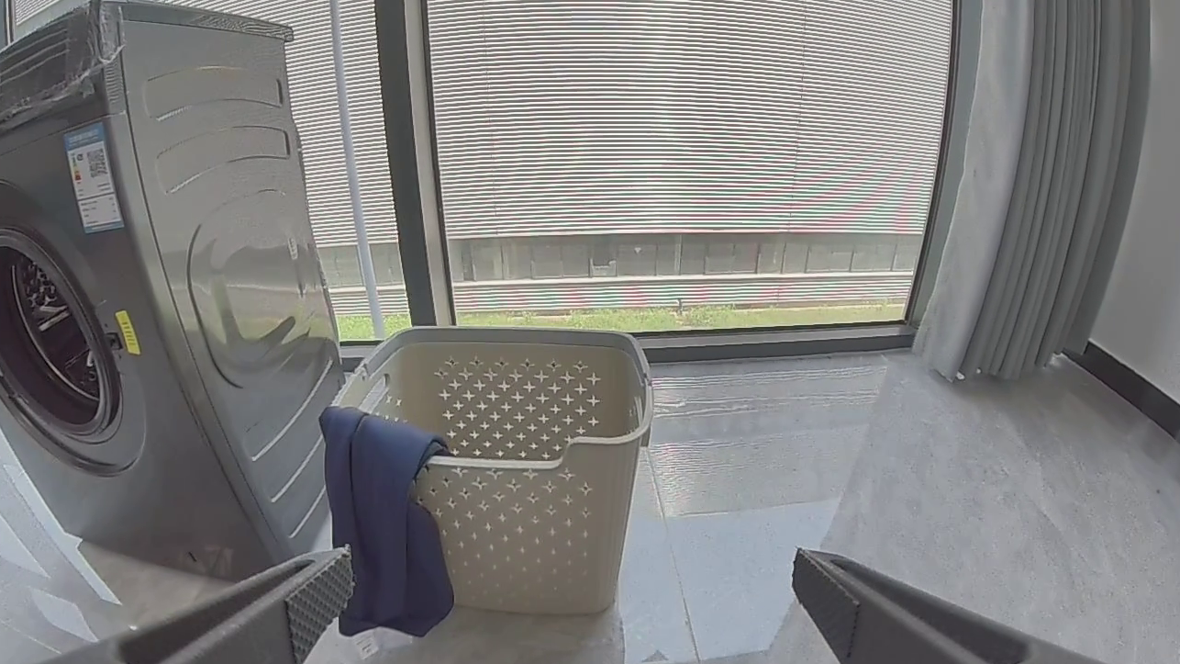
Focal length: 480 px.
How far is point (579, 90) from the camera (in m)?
1.061
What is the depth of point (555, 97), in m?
1.067
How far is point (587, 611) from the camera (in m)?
0.612
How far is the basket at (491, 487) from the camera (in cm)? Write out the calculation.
True span ≈ 41.0 cm
Opposite edges: (488, 609), (496, 329)
Apparent span = sqrt((496 - 488)^2 + (609 - 329)^2) = 280 px
Depth = focal length * true span / apparent span = 480 * 41.0 / 280 = 70.3 cm
